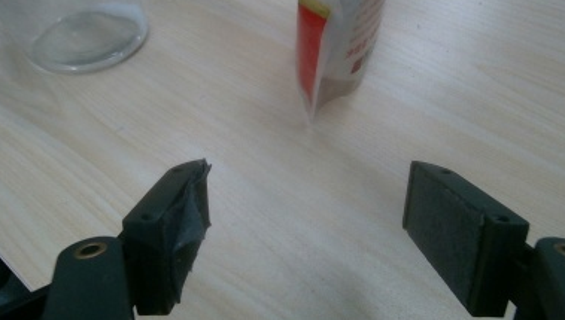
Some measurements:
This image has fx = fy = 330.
proximity winner the surface at (x=343, y=67) vs the cup at pixel (x=87, y=29): The surface at (x=343, y=67)
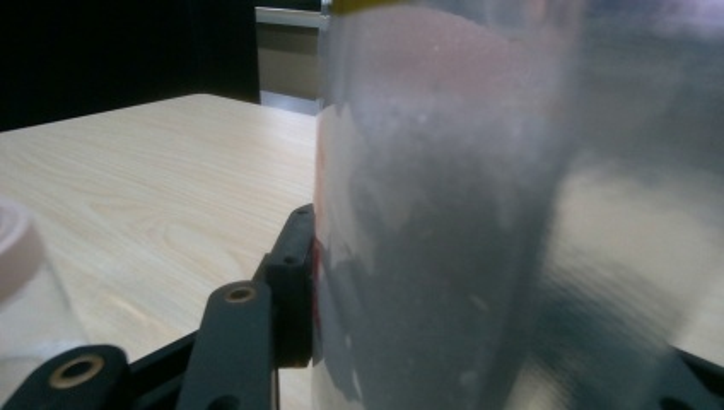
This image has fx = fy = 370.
proximity winner the surface at (x=67, y=306) vs the surface at (x=243, y=38): The surface at (x=67, y=306)
